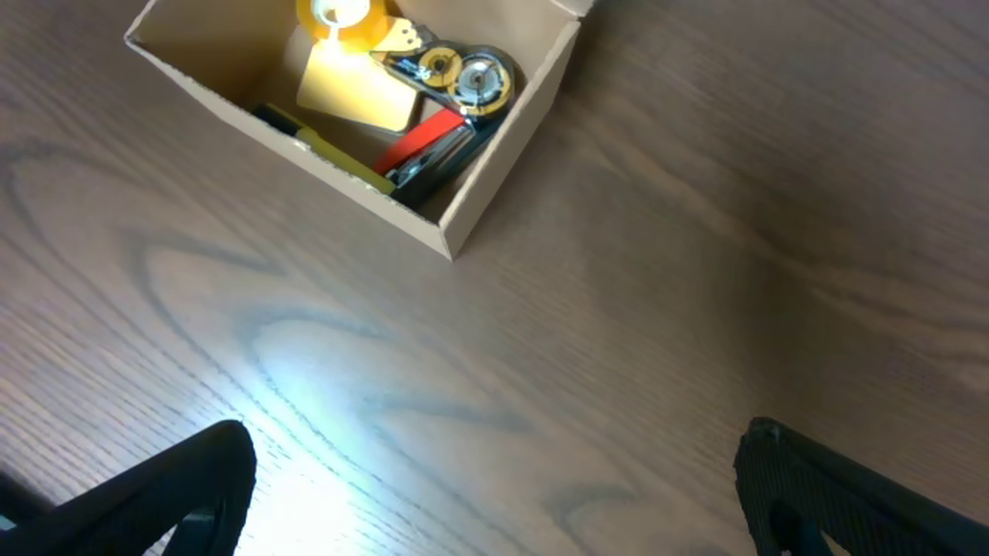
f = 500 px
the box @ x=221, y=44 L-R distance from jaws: left 0.162 meters
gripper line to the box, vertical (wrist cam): up 0.074 meters
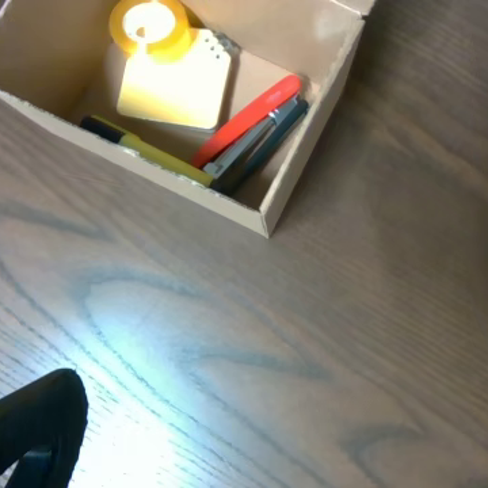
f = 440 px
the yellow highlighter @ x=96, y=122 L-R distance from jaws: left 0.146 meters
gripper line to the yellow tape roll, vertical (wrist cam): up 0.080 meters
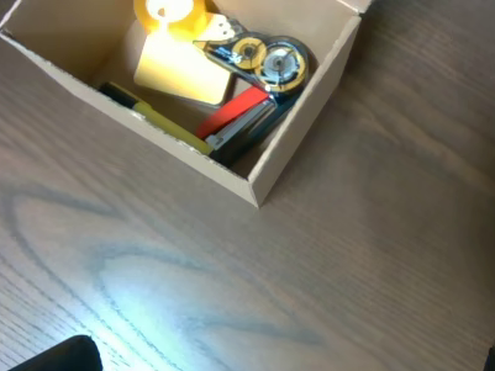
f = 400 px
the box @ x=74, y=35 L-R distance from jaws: left 0.162 meters
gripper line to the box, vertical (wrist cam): up 0.074 meters
